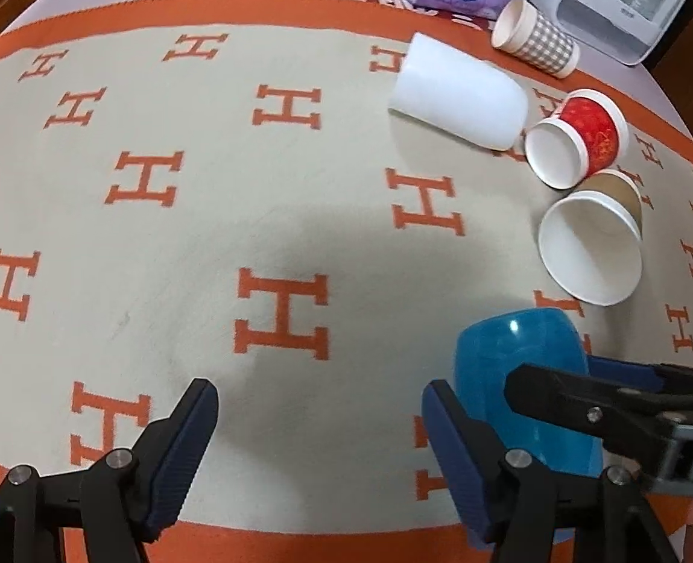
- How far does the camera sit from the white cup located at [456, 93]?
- 8.6 inches
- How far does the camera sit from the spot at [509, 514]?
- 2.5 inches
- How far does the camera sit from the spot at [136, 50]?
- 9.9 inches
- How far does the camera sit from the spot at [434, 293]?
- 8.2 inches
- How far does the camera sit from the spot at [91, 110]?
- 8.6 inches
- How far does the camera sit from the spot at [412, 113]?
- 9.6 inches
